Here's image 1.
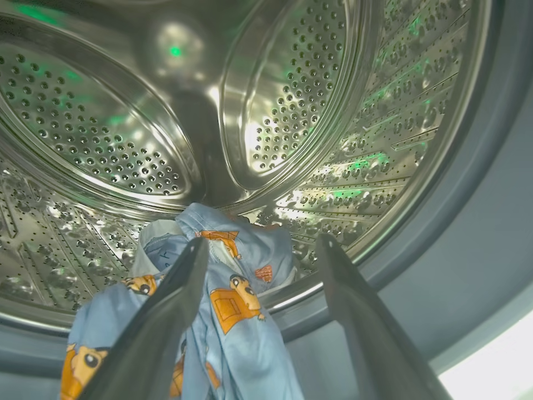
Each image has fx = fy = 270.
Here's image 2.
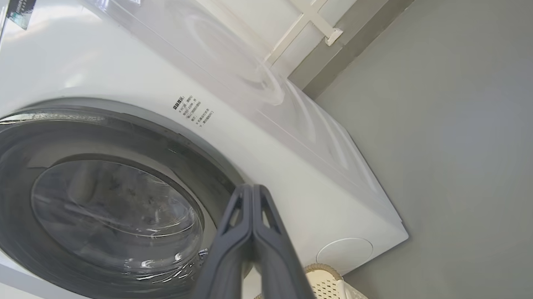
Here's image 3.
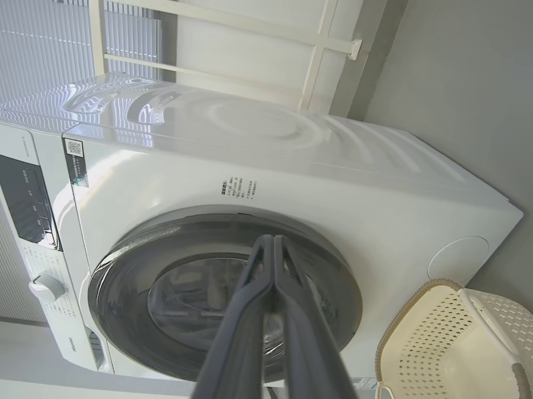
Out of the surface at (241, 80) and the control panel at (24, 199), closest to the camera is the control panel at (24, 199).
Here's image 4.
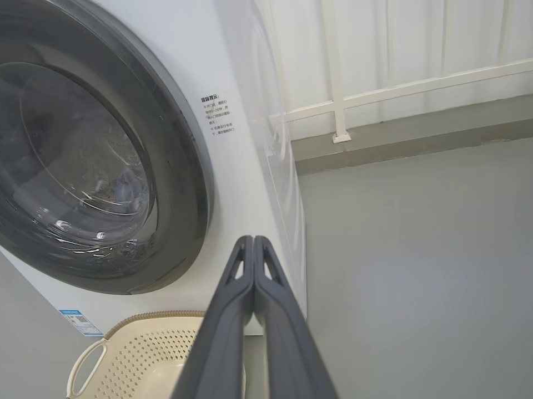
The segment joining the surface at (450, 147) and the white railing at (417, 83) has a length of 27.0 cm.
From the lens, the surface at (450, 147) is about 104.4 cm away.
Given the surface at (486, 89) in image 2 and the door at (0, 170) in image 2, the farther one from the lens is the surface at (486, 89) in image 2.
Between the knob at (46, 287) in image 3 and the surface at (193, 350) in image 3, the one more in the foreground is the knob at (46, 287) in image 3.
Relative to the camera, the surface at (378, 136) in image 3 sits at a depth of 61.1 cm.
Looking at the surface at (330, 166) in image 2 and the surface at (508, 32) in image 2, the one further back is the surface at (508, 32) in image 2.
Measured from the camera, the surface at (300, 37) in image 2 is 108.3 cm away.
